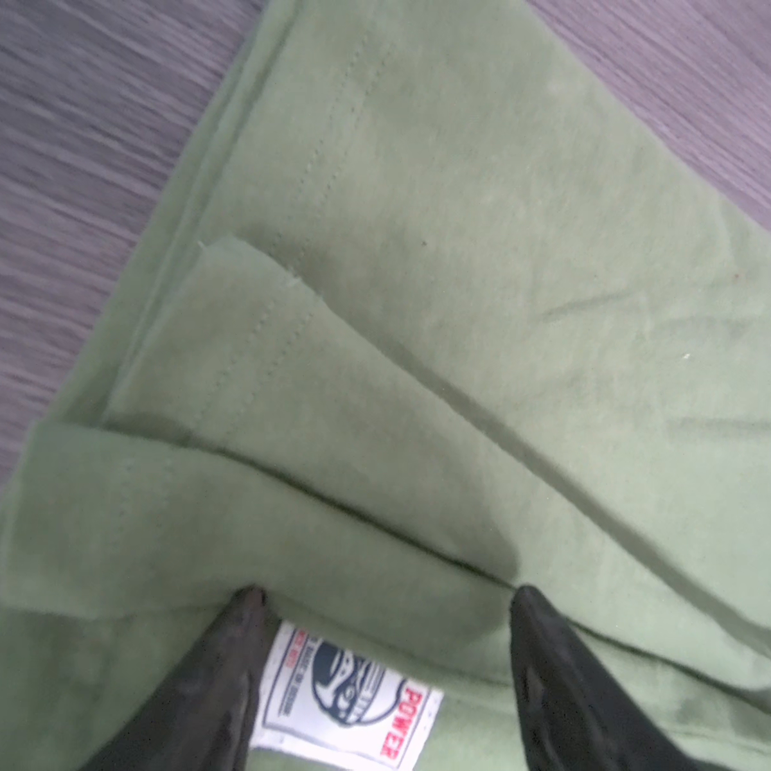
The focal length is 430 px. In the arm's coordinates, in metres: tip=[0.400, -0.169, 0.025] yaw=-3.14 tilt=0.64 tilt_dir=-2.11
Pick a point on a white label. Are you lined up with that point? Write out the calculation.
White label: pixel (345, 707)
Spot straight below the gripper: (367, 612)
Error right in the image ≈ -0.004 m
Error up in the image ≈ -0.021 m
Image right, in the arm's axes = (cos(yaw), sin(yaw)) = (cos(-3.14), sin(-3.14)) = (-1.000, -0.002)
Image up, in the arm's axes = (-sin(yaw), cos(yaw)) = (0.002, -1.000)
Move = error right × image right + error up × image up = -0.004 × (-1.000, -0.002) + (-0.021) × (0.002, -1.000) = (0.004, 0.021) m
Goal = tip + move = (0.400, -0.169) + (0.004, 0.021) = (0.404, -0.148) m
Length of the move = √(0.004² + 0.021²) = 0.021 m
Lined up (within 0.02 m)? 0.021 ≥ 0.02, so no
